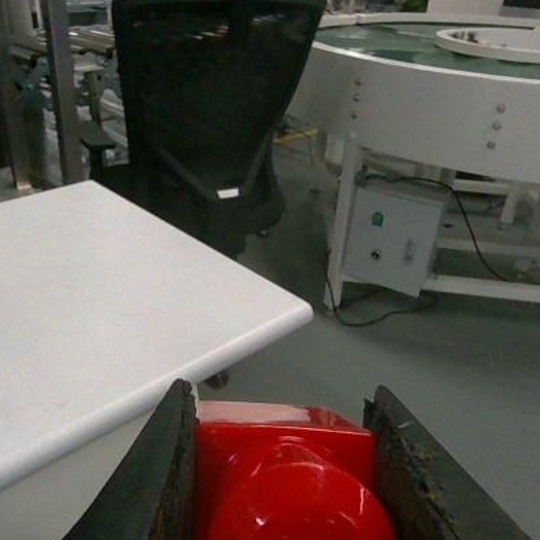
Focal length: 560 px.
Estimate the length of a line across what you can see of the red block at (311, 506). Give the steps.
Actual span ≈ 2.7 cm
Endpoints: (194, 500), (385, 510)
Apparent span = sqrt((385 - 194)^2 + (510 - 500)^2) = 191 px
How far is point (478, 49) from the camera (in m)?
1.833
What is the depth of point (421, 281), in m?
1.731
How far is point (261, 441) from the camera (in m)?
0.085
